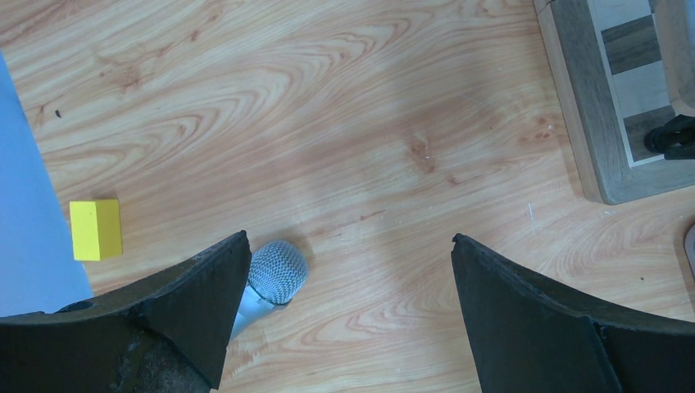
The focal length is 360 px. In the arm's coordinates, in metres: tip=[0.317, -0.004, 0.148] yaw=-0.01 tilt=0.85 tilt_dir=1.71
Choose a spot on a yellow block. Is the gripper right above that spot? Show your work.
Yellow block: at (95, 217)
Going straight down, the gripper lands at: (377, 212)
Gap right in the image: about -0.232 m
Gap up in the image: about -0.009 m
Image right, in the arm's axes = (cos(yaw), sin(yaw)) = (cos(-0.01), sin(-0.01)) = (1.000, -0.010)
Image up, in the arm's axes = (-sin(yaw), cos(yaw)) = (0.010, 1.000)
Move = gap right * image right + gap up * image up = -0.232 * (1.000, -0.010) + (-0.009) * (0.010, 1.000) = (-0.232, -0.007) m
Goal = tip + move = (0.317, -0.004) + (-0.232, -0.007) = (0.085, -0.011) m
Length of the move = sqrt((-0.232)^2 + (-0.007)^2) = 0.232 m
Lined up (within 0.02 m)? 0.232 >= 0.02, so no
